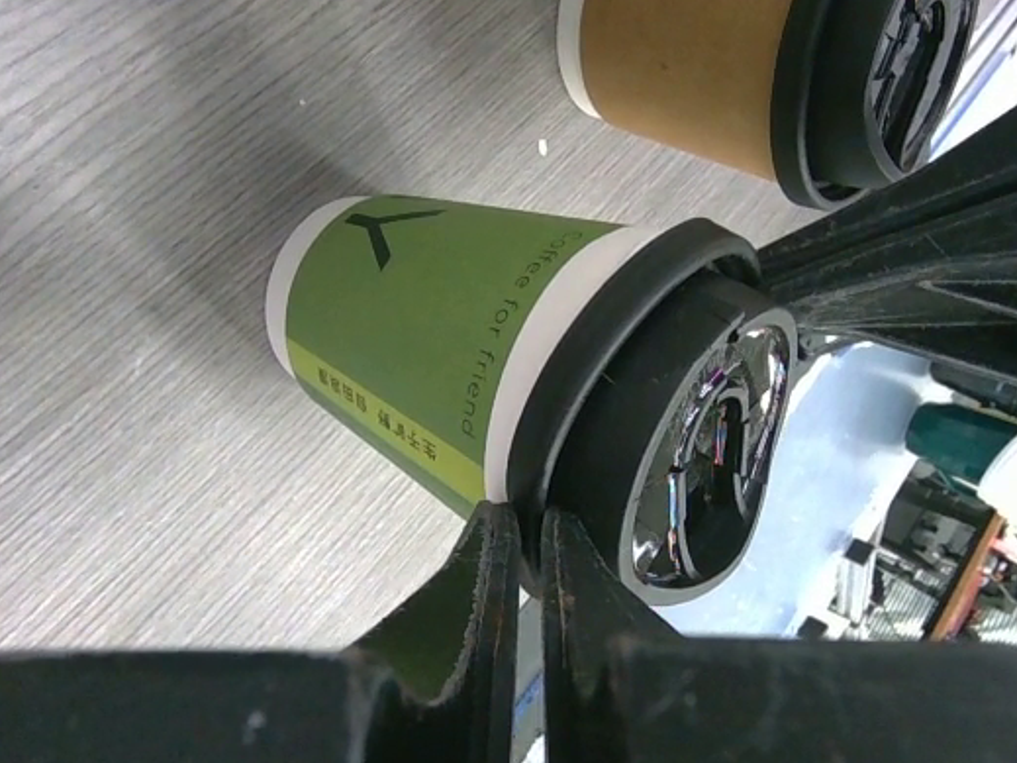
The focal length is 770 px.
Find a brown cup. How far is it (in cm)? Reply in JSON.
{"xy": [798, 65], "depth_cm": 19.2}
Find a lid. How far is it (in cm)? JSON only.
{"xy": [880, 22], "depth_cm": 18.7}
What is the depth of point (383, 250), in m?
0.179
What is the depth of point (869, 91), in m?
0.195
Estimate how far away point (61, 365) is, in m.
0.174
